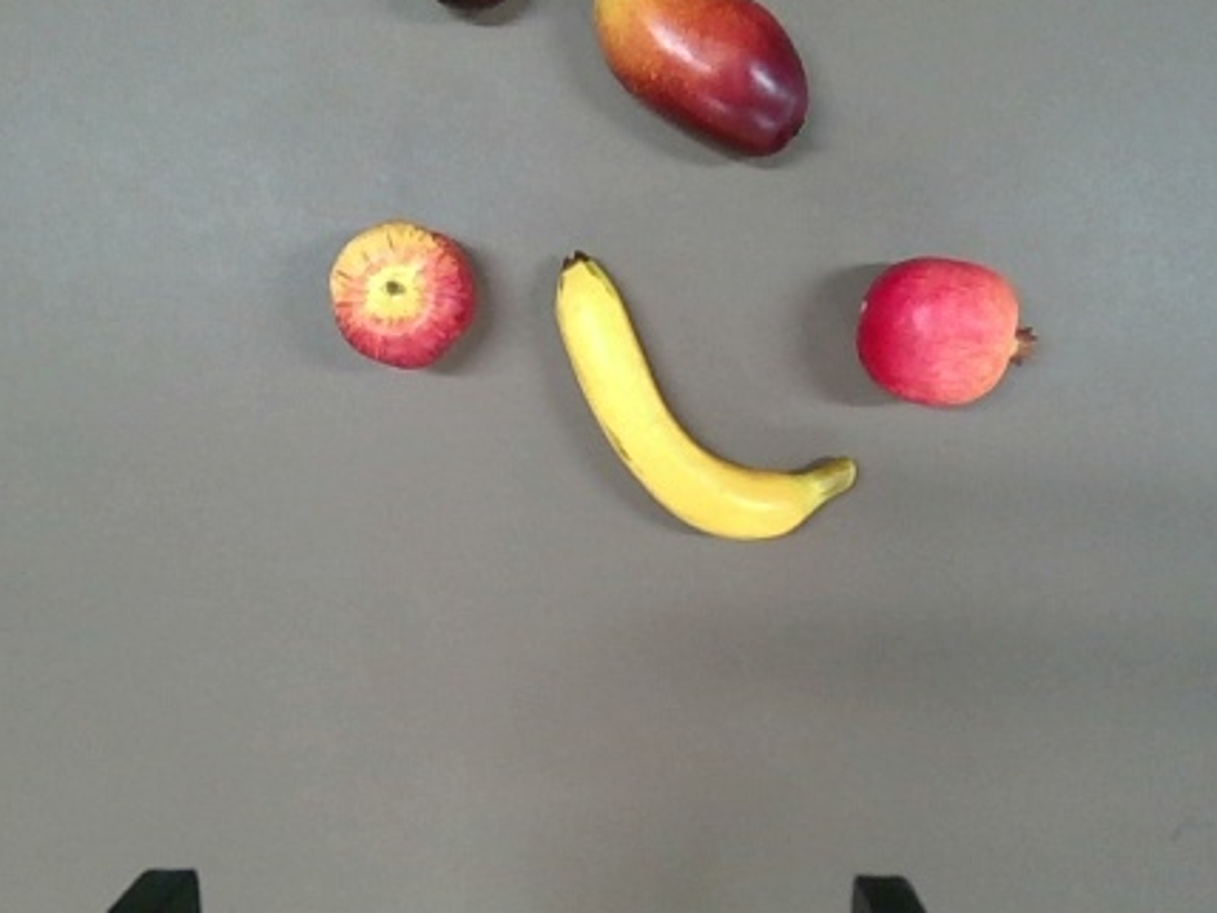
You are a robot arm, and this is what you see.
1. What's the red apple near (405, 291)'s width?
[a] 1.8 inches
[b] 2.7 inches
b
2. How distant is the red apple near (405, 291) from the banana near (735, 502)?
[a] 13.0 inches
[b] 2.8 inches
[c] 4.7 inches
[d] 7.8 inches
d
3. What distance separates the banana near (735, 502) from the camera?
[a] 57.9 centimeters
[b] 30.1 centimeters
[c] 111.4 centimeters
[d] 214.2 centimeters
a
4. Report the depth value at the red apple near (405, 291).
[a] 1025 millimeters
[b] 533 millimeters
b
